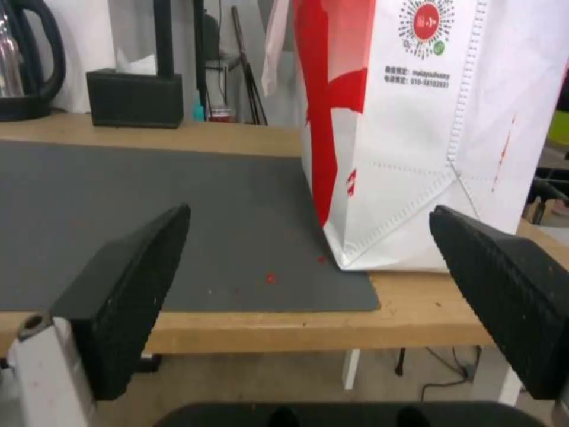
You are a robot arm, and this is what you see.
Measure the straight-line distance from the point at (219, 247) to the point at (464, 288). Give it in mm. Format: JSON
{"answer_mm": 279}
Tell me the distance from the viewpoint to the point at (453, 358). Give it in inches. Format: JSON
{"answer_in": 52.7}
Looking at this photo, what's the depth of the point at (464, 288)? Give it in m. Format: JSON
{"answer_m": 0.102}
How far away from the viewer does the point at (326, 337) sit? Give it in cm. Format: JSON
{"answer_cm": 26.4}
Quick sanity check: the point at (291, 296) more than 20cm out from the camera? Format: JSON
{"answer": true}
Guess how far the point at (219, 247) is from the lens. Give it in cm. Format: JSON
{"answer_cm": 34.2}
